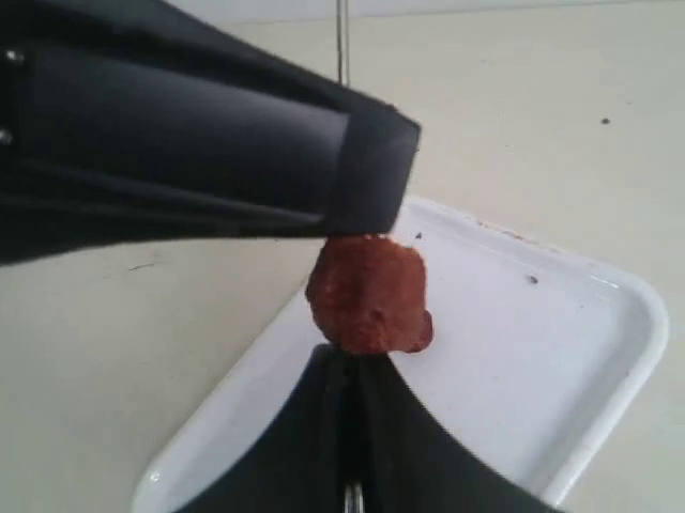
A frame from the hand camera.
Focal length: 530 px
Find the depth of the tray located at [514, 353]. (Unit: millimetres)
Roughly 250 millimetres from the viewpoint.

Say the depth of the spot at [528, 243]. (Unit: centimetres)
Close to 27.8 centimetres.

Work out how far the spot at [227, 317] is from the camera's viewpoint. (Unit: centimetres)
That's 38.0 centimetres.

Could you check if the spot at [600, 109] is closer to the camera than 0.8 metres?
Yes.

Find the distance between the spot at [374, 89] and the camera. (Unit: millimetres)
Looks like 465 millimetres.

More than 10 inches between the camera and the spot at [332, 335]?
No.

